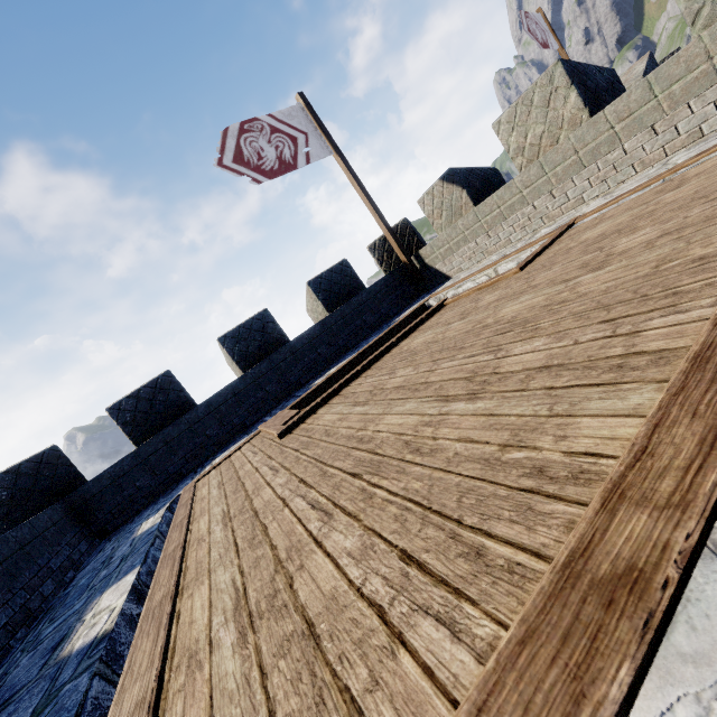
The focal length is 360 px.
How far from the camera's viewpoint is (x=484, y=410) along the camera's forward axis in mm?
1785

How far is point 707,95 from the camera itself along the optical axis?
4.13 meters

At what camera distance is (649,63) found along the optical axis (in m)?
11.3

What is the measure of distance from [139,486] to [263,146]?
764 centimetres

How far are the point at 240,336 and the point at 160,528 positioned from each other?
4.51m

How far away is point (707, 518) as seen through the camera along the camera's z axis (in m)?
0.73

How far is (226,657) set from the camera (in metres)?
1.35

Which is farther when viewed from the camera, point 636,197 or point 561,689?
point 636,197

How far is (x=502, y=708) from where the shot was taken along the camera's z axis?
2.14 ft

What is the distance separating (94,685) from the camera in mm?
1897

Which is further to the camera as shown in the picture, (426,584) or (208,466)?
(208,466)

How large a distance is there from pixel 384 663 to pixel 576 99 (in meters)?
7.02

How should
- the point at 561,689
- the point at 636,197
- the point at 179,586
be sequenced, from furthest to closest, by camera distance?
the point at 636,197 → the point at 179,586 → the point at 561,689

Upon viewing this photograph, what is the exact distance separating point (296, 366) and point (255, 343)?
3.53ft

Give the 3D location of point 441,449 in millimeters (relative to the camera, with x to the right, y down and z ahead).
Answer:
(397, 435, 1706)

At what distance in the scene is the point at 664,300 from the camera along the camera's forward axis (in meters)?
1.63

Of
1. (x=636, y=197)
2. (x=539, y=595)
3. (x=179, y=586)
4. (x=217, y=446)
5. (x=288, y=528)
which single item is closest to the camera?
(x=539, y=595)

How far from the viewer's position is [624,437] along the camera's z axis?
1.08 m

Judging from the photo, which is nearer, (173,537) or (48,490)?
(173,537)

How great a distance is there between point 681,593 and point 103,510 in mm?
8231

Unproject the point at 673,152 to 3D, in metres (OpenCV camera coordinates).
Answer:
(4.06, -2.65, 4.61)

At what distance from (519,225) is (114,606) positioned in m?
7.69

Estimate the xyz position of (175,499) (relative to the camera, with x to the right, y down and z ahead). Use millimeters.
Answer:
(-2874, 2206, 5625)
